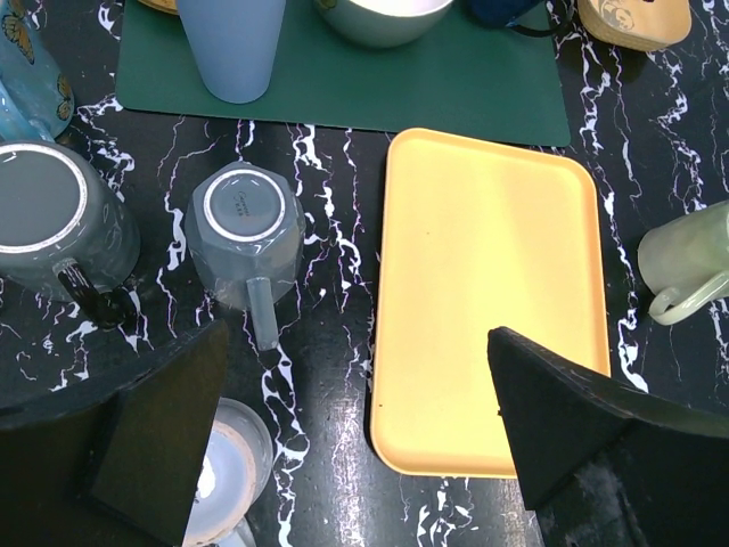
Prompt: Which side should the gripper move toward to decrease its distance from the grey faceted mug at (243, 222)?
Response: Left.

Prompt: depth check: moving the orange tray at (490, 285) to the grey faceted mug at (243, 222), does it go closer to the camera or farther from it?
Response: Closer.

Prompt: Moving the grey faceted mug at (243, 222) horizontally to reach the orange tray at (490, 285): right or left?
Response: Right.

